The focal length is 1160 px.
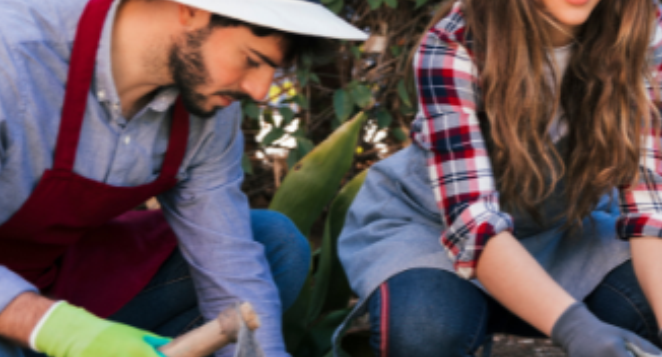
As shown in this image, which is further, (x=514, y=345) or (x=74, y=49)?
(x=514, y=345)

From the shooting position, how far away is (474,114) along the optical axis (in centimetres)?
224

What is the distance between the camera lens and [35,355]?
2.14m

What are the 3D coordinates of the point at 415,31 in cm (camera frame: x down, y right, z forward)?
(-45, 26, 352)

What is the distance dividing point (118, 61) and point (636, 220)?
1059mm

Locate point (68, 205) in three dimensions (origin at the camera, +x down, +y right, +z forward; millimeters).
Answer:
(48, -454, 2036)

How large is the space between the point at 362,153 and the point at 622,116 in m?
1.48

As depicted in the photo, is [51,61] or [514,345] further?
[514,345]

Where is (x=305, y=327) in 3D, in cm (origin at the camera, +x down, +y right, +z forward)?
(32, -5, 249)

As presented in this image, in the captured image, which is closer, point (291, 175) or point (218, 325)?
point (218, 325)

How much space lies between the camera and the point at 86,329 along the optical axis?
69.1 inches

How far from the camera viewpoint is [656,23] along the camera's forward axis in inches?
92.5

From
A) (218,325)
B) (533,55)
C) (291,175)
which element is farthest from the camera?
(291,175)

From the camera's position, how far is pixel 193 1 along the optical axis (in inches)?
69.8

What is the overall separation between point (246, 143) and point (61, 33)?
5.69ft

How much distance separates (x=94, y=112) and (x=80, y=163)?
92mm

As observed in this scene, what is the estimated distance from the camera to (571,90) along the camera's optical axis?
2.34 metres

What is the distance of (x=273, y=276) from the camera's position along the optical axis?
2.35 m

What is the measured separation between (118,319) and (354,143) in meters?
0.73

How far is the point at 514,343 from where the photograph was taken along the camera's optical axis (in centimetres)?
339

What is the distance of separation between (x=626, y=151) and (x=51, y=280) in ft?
3.72

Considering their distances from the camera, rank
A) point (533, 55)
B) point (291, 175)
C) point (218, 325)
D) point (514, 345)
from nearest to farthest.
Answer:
point (218, 325), point (533, 55), point (291, 175), point (514, 345)

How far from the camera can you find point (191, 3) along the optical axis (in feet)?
5.79
